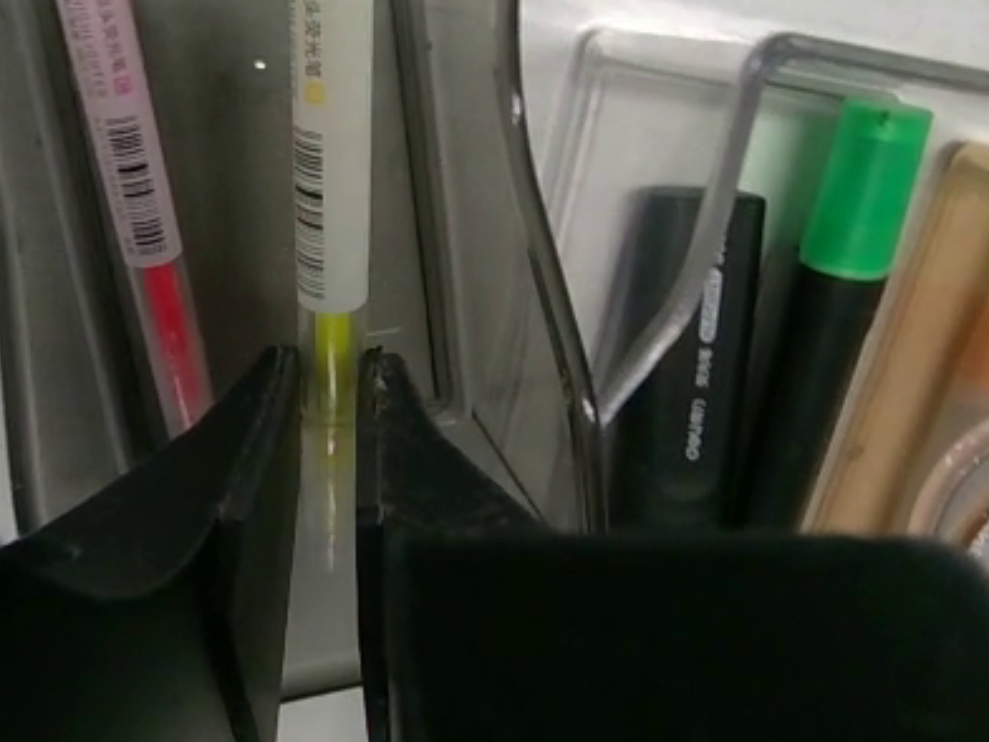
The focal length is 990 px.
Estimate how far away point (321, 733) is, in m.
0.224
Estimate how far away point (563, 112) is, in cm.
19.1
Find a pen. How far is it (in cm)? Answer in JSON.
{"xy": [876, 152], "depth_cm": 18.1}
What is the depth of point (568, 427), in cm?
21.2
